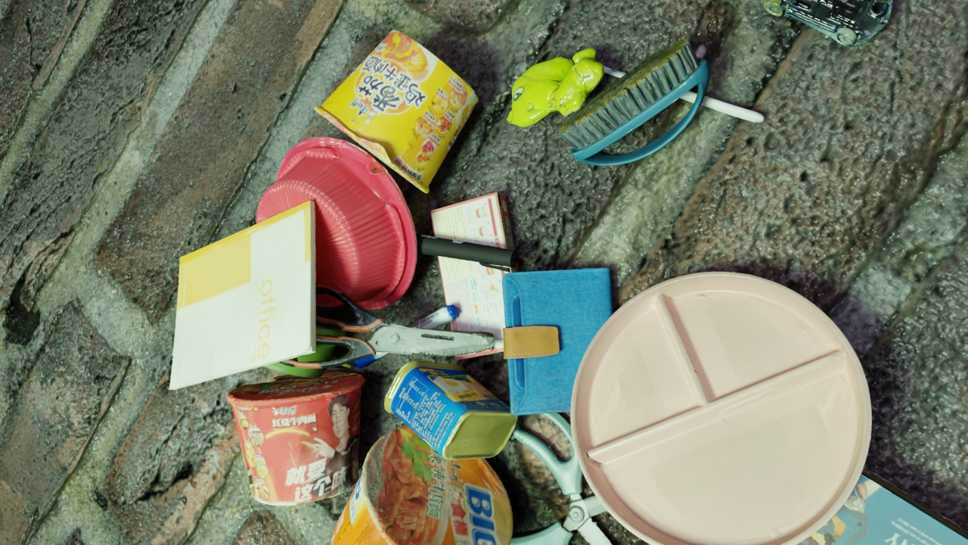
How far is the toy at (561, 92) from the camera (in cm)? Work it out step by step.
Edge pixels: (511, 100), (604, 72)
True size parallel to the image plane ≈ 9.3 cm
Apparent size = √((604 − 511)² + (100 − 72)²) = 97 px
Focal length ≈ 690 px
Depth = focal length × true size / apparent size = 690 × 9.3 / 97 = 66.2 cm
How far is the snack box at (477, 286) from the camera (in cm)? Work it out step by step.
Edge pixels: (467, 199), (491, 354)
True size parallel to the image plane ≈ 15.7 cm
Apparent size = √((491 − 467)² + (354 − 199)²) = 157 px
Depth = focal length × true size / apparent size = 690 × 15.7 / 157 = 69.0 cm
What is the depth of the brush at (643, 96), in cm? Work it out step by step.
Edge pixels: (575, 159), (706, 60)
True size parallel to the image plane ≈ 14.8 cm
Apparent size = √((706 − 575)² + (159 − 60)²) = 164 px
Depth = focal length × true size / apparent size = 690 × 14.8 / 164 = 62.3 cm
